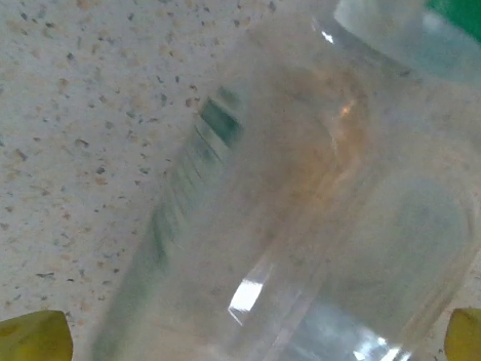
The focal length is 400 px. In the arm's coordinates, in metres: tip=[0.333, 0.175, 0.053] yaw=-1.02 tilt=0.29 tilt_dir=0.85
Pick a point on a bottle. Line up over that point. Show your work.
Bottle: at (319, 225)
Going straight down, the gripper lands at: (267, 264)
Error right in the picture ≈ 0.016 m
Error up in the picture ≈ 0.013 m
Picture right, in the arm's axes = (cos(yaw), sin(yaw)) = (cos(-1.02), sin(-1.02)) = (0.523, -0.852)
Picture up, in the arm's axes = (-sin(yaw), cos(yaw)) = (0.852, 0.523)
Move = error right × picture right + error up × picture up = 0.016 × (0.523, -0.852) + 0.013 × (0.852, 0.523) = (0.019, -0.007) m
New position = tip + move = (0.333, 0.175) + (0.019, -0.007) = (0.352, 0.168) m
Length of the move = √(0.019² + (-0.007)²) = 0.02025 m
Lined up to begin with (within 0.02 m)? 0.02025 ≥ 0.02, so no
